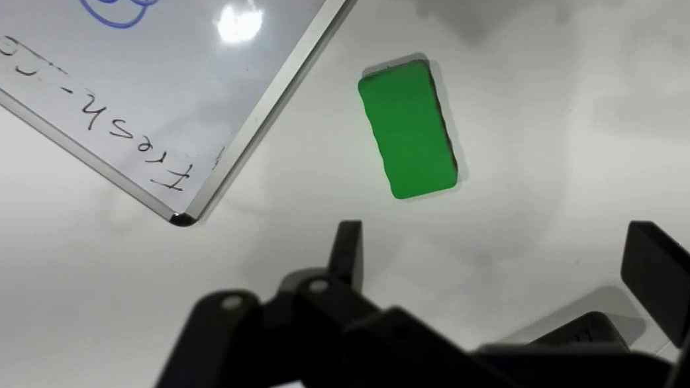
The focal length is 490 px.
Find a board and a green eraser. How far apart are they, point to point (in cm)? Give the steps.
Board: at (147, 42), depth ~ 39.3 cm
Green eraser: at (398, 91), depth ~ 37.0 cm
Difference across the image ~ 20.7 cm
Depth difference = 39.3 - 37.0 = 2.3 cm
Distance = sqrt(difference across the image**2 + depth difference**2) = sqrt(20.7**2 + 2.3**2) = 20.8 cm
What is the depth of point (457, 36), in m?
0.372
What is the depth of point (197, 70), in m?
0.397
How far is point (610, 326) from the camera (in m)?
0.425
